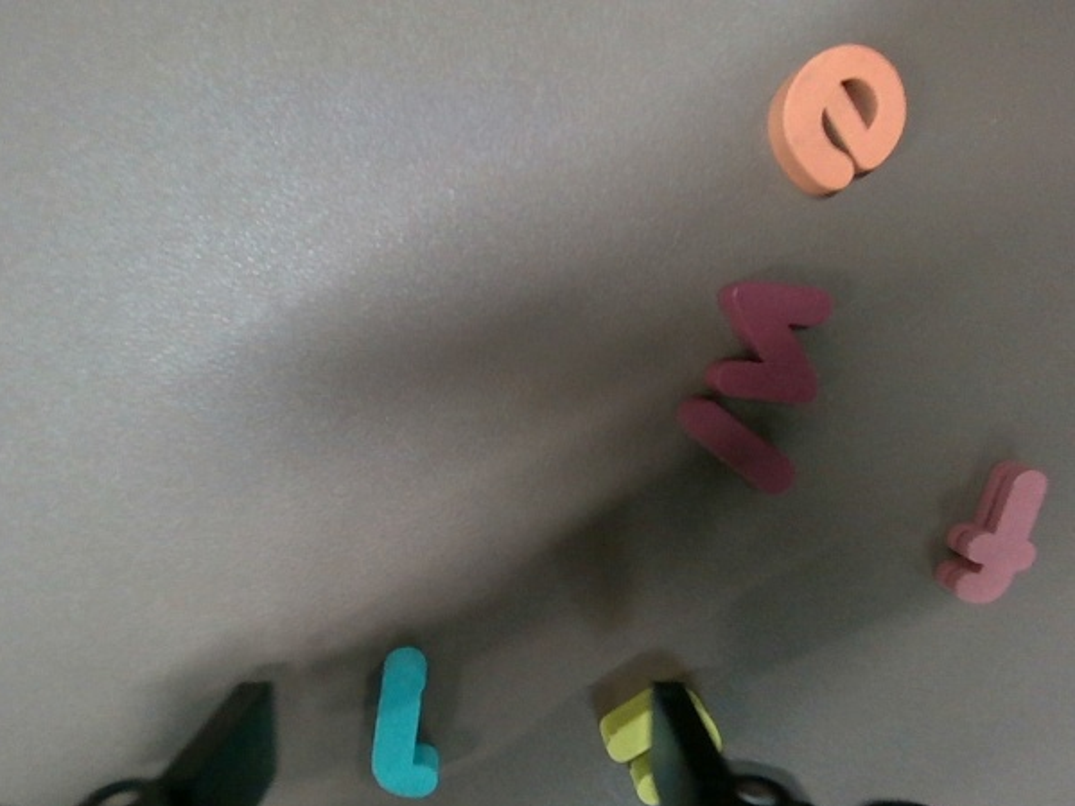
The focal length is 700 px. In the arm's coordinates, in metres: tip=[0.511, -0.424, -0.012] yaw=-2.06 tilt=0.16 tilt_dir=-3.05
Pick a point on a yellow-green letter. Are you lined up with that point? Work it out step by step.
Yellow-green letter: pixel (636, 733)
Going straight down, the gripper lands at: (462, 701)
Error right in the picture ≈ 0.040 m
Error up in the picture ≈ -0.005 m
Picture right, in the arm's axes = (cos(yaw), sin(yaw)) = (cos(-2.06), sin(-2.06)) = (-0.470, -0.883)
Picture up, in the arm's axes = (-sin(yaw), cos(yaw)) = (0.883, -0.470)
Move = error right × picture right + error up × picture up = 0.040 × (-0.470, -0.883) + (-0.005) × (0.883, -0.470) = (-0.023, -0.033) m
Target = tip + move = (0.511, -0.424) + (-0.023, -0.033) = (0.488, -0.457) m
Distance to move = √((-0.023)² + (-0.033)²) = 0.040 m
Lined up (within 0.02 m)? 0.040 ≥ 0.02, so no
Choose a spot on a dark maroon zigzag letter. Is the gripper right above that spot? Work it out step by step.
Dark maroon zigzag letter: pixel (756, 381)
Going straight down, the gripper lands at: (462, 701)
Error right in the picture ≈ 0.064 m
Error up in the picture ≈ 0.075 m
Picture right, in the arm's axes = (cos(yaw), sin(yaw)) = (cos(-2.06), sin(-2.06)) = (-0.470, -0.883)
Picture up, in the arm's axes = (-sin(yaw), cos(yaw)) = (0.883, -0.470)
Move = error right × picture right + error up × picture up = 0.064 × (-0.470, -0.883) + 0.075 × (0.883, -0.470) = (0.036, -0.092) m
Target = tip + move = (0.511, -0.424) + (0.036, -0.092) = (0.547, -0.516) m
Distance to move = √(0.036² + (-0.092)²) = 0.099 m
Lined up (within 0.02 m)? 0.099 ≥ 0.02, so no
